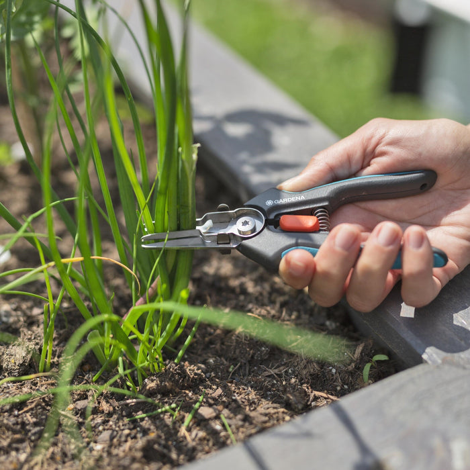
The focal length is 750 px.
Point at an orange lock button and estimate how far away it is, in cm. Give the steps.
Location: (299, 223)
Endpoints: (279, 222), (319, 224)
Size in the image = √((319 - 279)² + (224 - 222)²) = 40 px
Physical size ≈ 2.1 cm
Distance = focal length × physical size / size in the image = 750 × 2.1 / 40 = 39.4 cm
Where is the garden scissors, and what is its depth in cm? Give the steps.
Location: (291, 218)
Endpoints: (146, 248), (434, 183)
Size in the image = √((434 - 146)² + (248 - 183)²) = 295 px
Physical size ≈ 16.2 cm
Distance = focal length × physical size / size in the image = 750 × 16.2 / 295 = 41.2 cm
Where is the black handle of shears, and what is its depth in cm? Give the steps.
Location: (328, 200)
Endpoints: (238, 248), (435, 180)
Size in the image = √((435 - 238)² + (248 - 180)²) = 208 px
Physical size ≈ 11.7 cm
Distance = focal length × physical size / size in the image = 750 × 11.7 / 208 = 42.2 cm
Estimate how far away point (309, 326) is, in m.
0.436
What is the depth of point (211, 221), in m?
0.406
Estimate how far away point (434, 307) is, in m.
0.392
